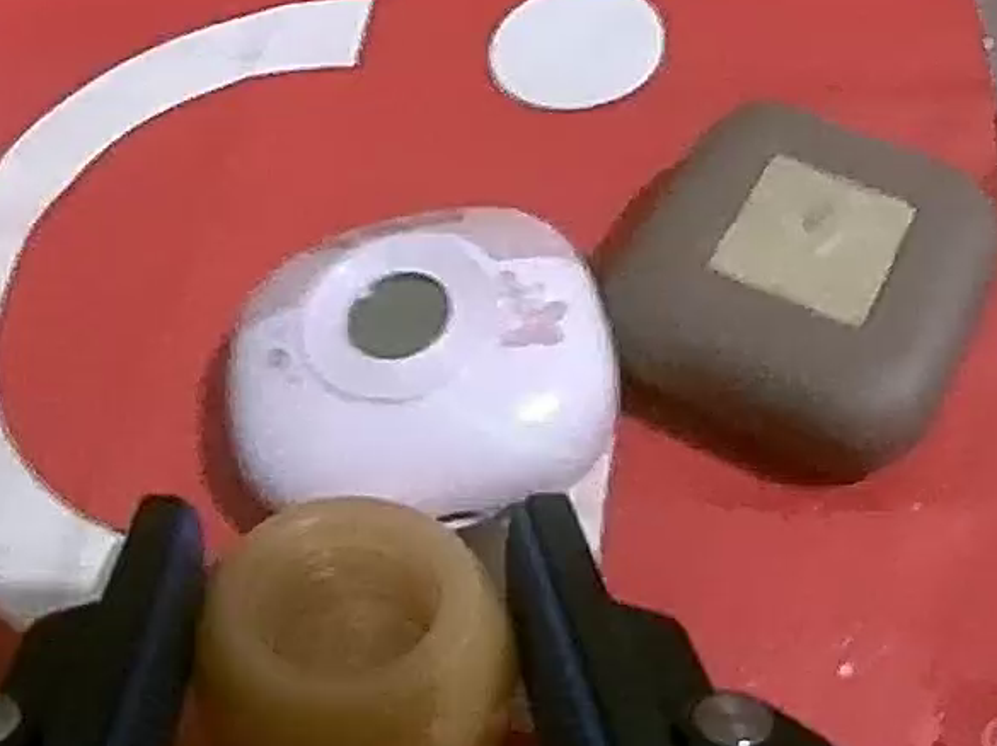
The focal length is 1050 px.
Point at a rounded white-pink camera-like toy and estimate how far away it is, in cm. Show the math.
Location: (425, 382)
Endpoints: (224, 381), (612, 353)
Size in the image = √((612 − 224)² + (381 − 353)²) = 389 px
True size ≈ 5.0 cm
Depth = focal length × true size ÷ size in the image = 1050 × 5.0 ÷ 389 = 13.5 cm
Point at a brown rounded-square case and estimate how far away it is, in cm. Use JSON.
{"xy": [800, 288], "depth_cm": 12.3}
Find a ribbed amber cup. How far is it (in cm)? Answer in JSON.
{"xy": [357, 680], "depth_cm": 9.7}
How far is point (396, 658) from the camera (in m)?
0.107
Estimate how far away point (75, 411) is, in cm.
16.5
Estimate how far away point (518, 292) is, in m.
0.132
